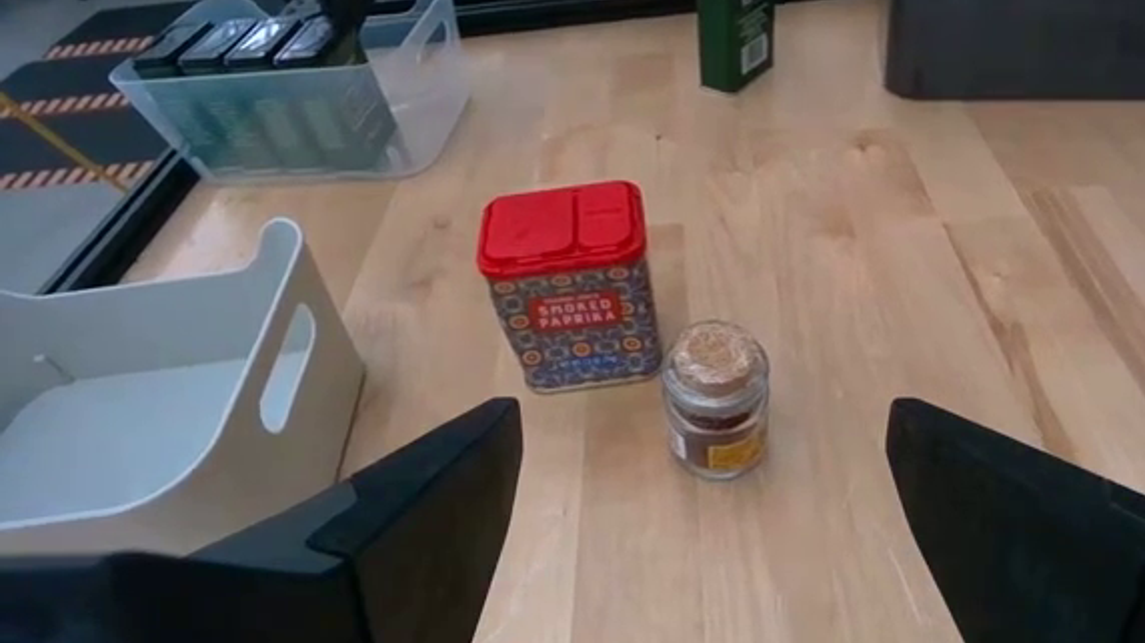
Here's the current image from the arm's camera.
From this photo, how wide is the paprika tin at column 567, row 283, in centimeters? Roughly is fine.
around 6 centimeters
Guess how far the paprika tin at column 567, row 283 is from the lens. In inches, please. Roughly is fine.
around 10 inches
